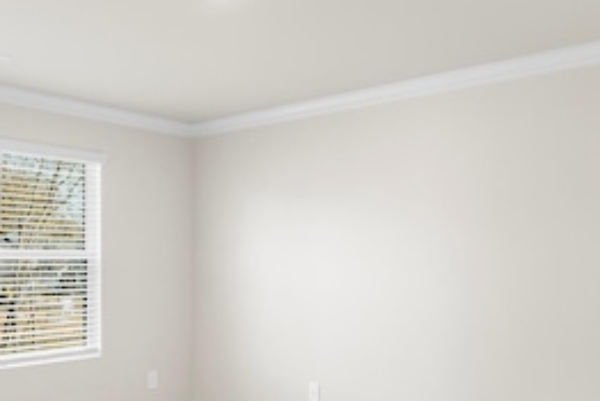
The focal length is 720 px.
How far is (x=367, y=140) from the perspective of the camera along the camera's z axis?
4.51 m

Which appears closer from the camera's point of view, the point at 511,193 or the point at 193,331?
the point at 511,193

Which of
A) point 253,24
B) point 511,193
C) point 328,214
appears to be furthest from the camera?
point 328,214

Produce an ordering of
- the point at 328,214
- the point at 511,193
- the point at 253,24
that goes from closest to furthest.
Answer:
the point at 253,24
the point at 511,193
the point at 328,214

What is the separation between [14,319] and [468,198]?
286 centimetres

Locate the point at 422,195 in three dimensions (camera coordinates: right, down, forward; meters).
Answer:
(0.72, -0.02, 4.22)

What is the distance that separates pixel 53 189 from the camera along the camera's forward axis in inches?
185

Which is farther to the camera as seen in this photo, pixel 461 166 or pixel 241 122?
pixel 241 122

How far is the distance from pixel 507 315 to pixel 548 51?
4.50 ft

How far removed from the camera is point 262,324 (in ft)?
16.4

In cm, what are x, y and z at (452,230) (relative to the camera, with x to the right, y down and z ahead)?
(86, 18, 407)

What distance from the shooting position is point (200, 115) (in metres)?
5.18

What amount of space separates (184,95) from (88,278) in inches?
55.8

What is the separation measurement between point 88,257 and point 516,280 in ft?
9.16

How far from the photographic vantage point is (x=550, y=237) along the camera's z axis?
3.71 meters

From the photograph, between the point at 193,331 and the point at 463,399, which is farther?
the point at 193,331

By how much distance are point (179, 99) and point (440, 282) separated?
203cm

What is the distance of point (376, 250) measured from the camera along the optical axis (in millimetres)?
4410

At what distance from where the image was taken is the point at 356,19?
3.23m

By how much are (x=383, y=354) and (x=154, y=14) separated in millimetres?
2386

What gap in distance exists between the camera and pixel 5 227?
4408 mm

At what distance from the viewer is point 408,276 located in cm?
424

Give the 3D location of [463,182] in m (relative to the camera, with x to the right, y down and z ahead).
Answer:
(0.92, -0.09, 4.06)
